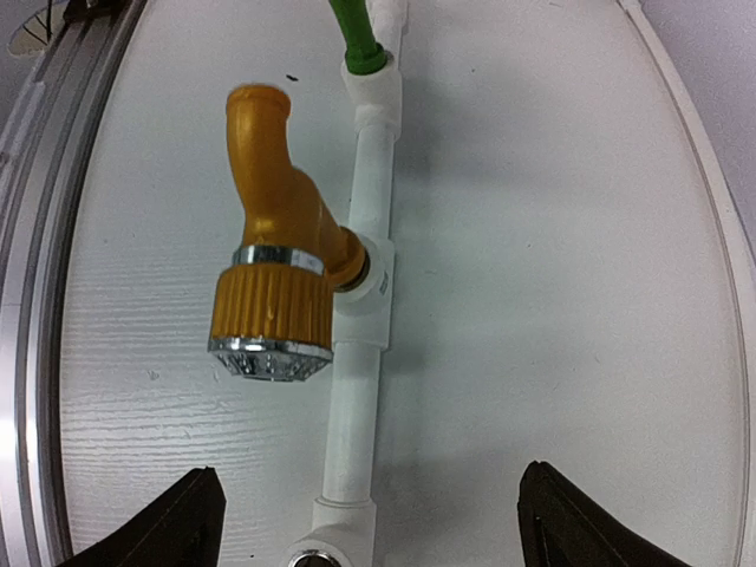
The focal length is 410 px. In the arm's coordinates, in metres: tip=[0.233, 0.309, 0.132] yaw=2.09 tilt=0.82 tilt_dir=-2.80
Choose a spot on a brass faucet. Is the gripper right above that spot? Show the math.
Brass faucet: at (278, 238)
Where the gripper would land: (332, 455)
Gap right in the image ≈ -0.028 m
Gap up in the image ≈ 0.069 m
Image right, in the arm's axes = (cos(yaw), sin(yaw)) = (cos(2.09), sin(2.09)) = (-0.496, 0.868)
Image up, in the arm's axes = (-sin(yaw), cos(yaw)) = (-0.868, -0.496)
Move = gap right × image right + gap up × image up = -0.028 × (-0.496, 0.868) + 0.069 × (-0.868, -0.496) = (-0.046, -0.059) m
Goal = tip + move = (0.233, 0.309) + (-0.046, -0.059) = (0.187, 0.250) m
Length of the move = √((-0.046)² + (-0.059)²) = 0.075 m
Lined up (within 0.02 m)? 0.075 ≥ 0.02, so no
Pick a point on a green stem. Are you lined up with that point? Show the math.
Green stem: at (354, 30)
Where the gripper would land: (332, 455)
Gap right in the image ≈ -0.001 m
Gap up in the image ≈ 0.228 m
Image right, in the arm's axes = (cos(yaw), sin(yaw)) = (cos(2.09), sin(2.09)) = (-0.496, 0.868)
Image up, in the arm's axes = (-sin(yaw), cos(yaw)) = (-0.868, -0.496)
Move = gap right × image right + gap up × image up = -0.001 × (-0.496, 0.868) + 0.228 × (-0.868, -0.496) = (-0.197, -0.114) m
Goal = tip + move = (0.233, 0.309) + (-0.197, -0.114) = (0.036, 0.195) m
Length of the move = √((-0.197)² + (-0.114)²) = 0.228 m
Lined up (within 0.02 m)? 0.228 ≥ 0.02, so no
